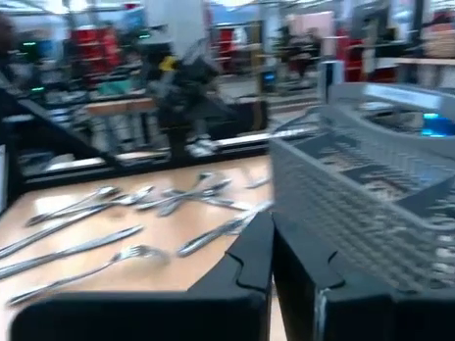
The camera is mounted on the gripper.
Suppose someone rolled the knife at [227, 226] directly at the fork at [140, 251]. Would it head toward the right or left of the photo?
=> Left.
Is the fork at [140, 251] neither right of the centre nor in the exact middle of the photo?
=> Yes.
